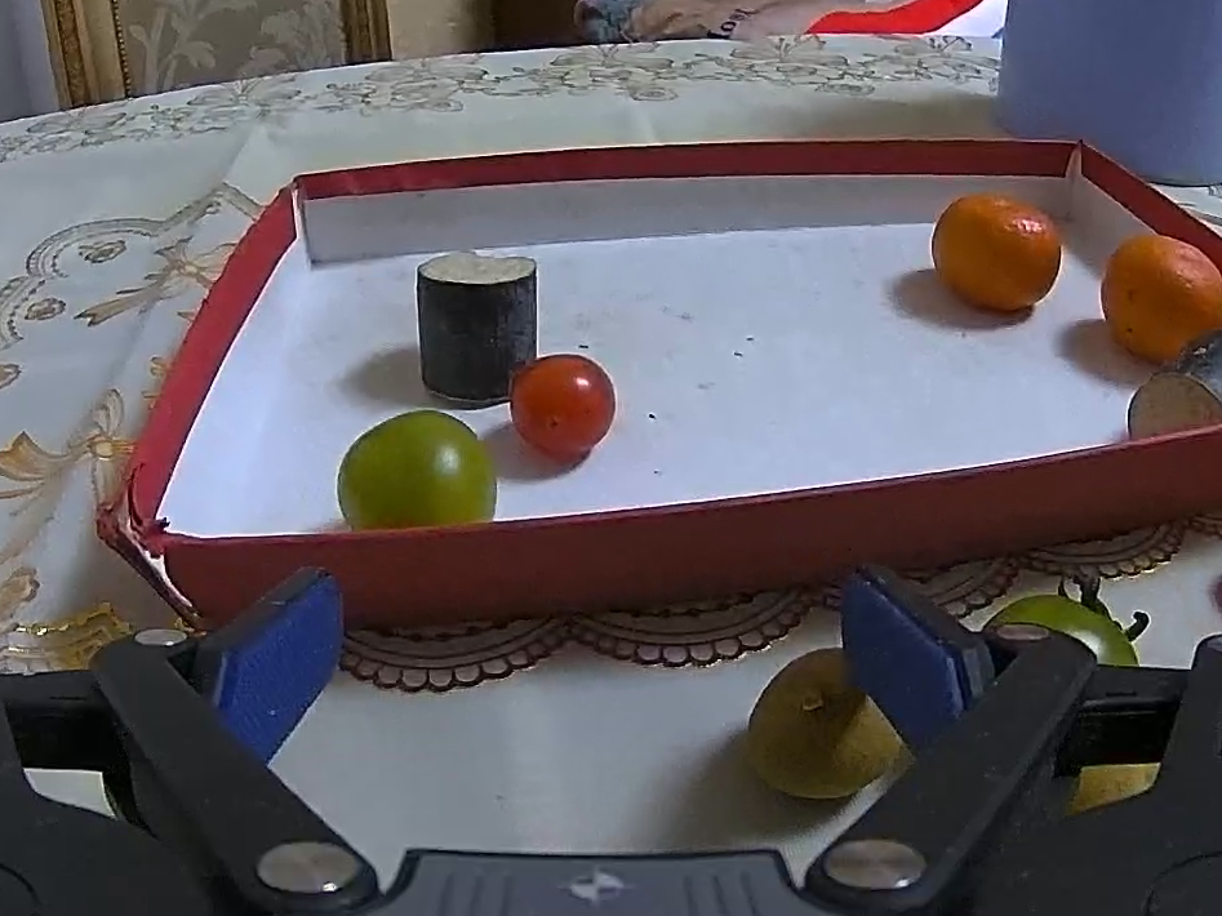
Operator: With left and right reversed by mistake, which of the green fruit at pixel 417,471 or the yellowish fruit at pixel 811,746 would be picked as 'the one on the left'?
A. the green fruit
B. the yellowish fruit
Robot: B
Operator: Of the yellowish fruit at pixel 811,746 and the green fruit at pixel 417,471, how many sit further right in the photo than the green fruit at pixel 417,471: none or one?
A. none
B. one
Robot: B
